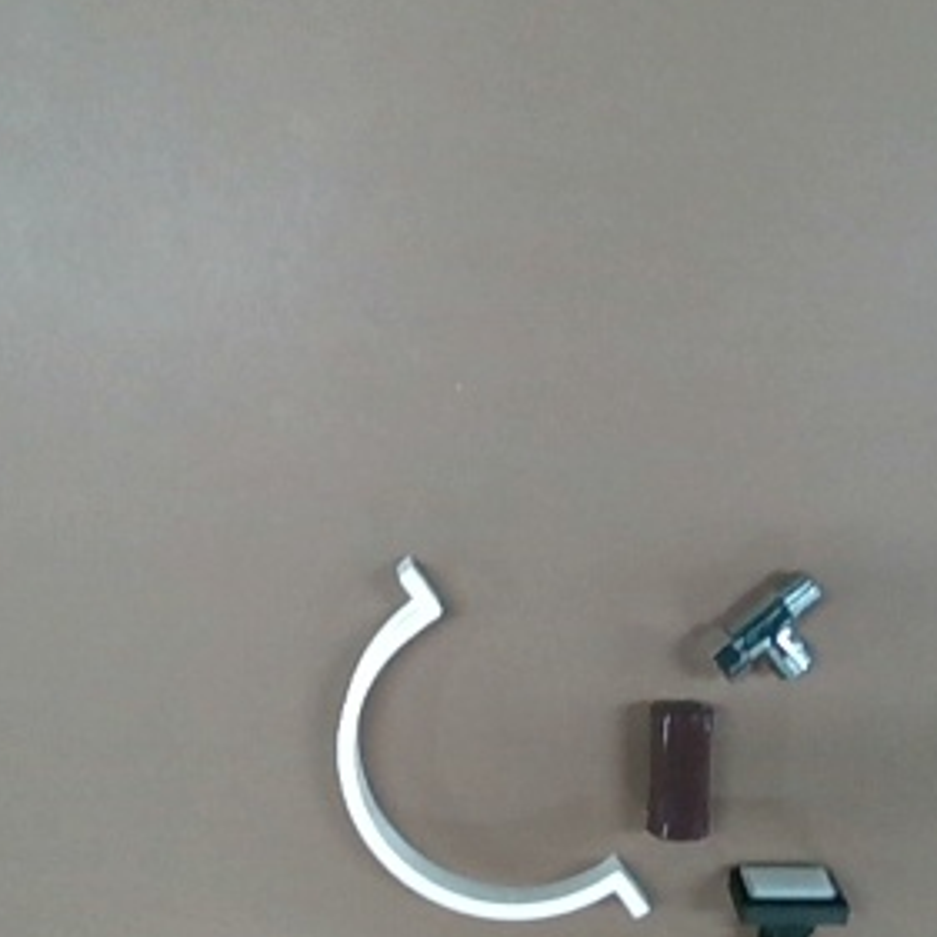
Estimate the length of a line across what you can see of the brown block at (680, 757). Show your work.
Real span ~ 6.5 cm
Edge pixels: (677, 842), (682, 702)
Span in the image = sqrt((682 - 677)**2 + (842 - 702)**2) = 140 px
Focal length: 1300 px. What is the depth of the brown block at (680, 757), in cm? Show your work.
Distance from the camera = focal length * real span / span in the image = 1300 * 6.5 / 140 = 60.4 cm
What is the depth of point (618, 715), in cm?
61.6
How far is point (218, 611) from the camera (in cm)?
60.6
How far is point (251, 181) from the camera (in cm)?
57.9
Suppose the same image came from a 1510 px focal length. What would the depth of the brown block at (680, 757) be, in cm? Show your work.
Distance from the camera = focal length * real span / span in the image = 1510 * 6.5 / 140 = 70.1 cm
